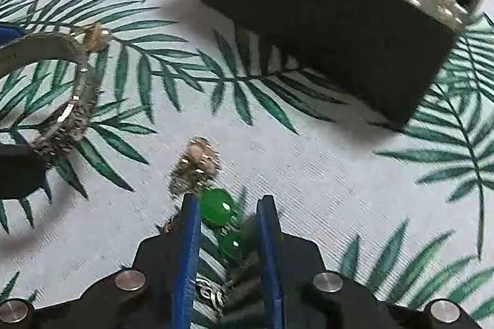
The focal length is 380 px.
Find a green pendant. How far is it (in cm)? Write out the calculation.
Position in the image: (218, 209)
Edges: (218, 188), (218, 227)
Apparent size = 227 - 188 = 39 px
Physical size ≈ 1.4 cm
Depth = focal length * physical size / apparent size = 380 * 1.4 / 39 = 13.6 cm
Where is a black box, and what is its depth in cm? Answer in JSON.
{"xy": [346, 26], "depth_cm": 14.3}
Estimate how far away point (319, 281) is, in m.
0.08
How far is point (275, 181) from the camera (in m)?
0.14
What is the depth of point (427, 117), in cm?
16.0
